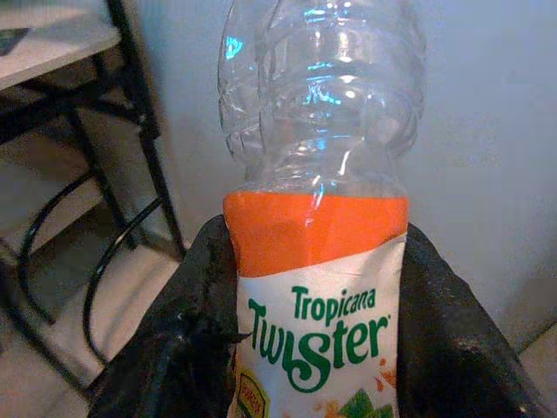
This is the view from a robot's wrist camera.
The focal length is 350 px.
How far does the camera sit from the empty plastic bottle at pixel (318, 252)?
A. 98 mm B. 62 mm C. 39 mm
B
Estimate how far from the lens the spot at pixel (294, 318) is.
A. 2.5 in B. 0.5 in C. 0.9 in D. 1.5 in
A
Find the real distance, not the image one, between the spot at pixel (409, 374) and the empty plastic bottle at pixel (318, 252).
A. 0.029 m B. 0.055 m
A
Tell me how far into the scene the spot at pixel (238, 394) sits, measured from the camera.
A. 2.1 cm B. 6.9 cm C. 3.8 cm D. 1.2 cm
B
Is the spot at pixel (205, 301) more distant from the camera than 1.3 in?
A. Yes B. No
A
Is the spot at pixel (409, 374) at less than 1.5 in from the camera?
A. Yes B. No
B
